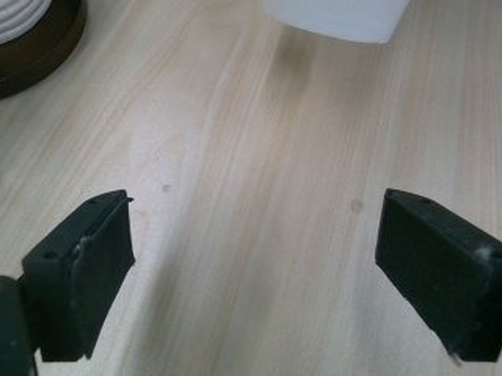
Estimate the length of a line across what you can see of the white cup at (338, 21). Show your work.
Real size ≈ 4.1 cm
Endpoints: (284, 21), (397, 21)
Size in pixels = 397 − 284 = 113 px
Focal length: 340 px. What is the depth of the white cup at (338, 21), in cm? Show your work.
Distance from the camera = focal length × real size ÷ size in pixels = 340 × 4.1 ÷ 113 = 12.3 cm
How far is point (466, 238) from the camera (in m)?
0.069
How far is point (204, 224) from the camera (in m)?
0.142
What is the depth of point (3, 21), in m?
0.147
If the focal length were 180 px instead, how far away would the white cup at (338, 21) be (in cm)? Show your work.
Distance from the camera = focal length × real size ÷ size in pixels = 180 × 4.1 ÷ 113 = 6.5 cm
